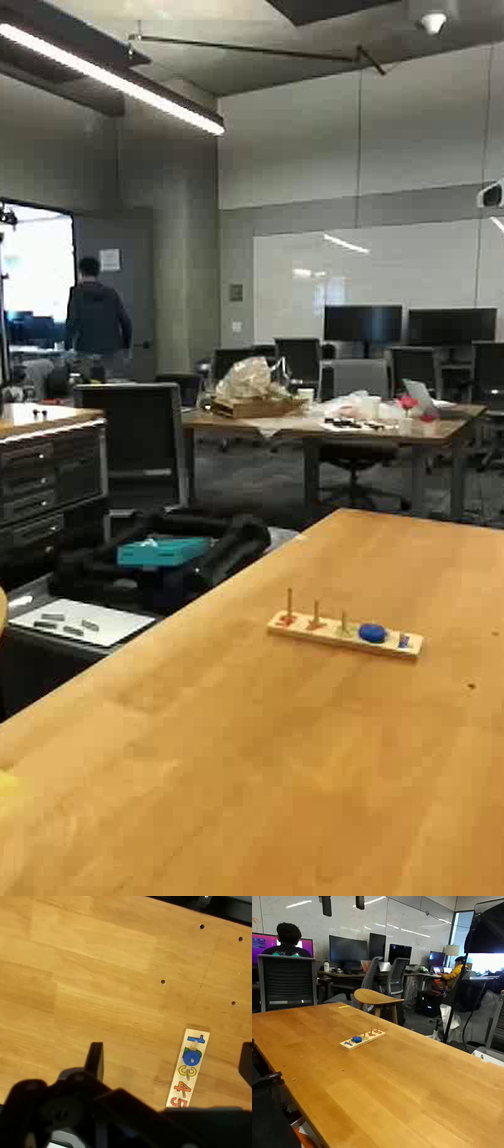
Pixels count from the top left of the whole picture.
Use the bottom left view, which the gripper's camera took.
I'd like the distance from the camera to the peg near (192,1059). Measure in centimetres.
roughly 60.4 cm
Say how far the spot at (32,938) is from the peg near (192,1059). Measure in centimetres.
roughly 45.5 cm
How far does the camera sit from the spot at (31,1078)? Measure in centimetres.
roughly 67.7 cm
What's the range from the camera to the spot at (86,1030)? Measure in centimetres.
roughly 61.6 cm
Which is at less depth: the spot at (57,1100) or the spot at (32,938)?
the spot at (57,1100)
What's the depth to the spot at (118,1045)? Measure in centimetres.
roughly 61.7 cm
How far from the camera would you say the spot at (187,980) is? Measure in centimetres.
roughly 55.0 cm
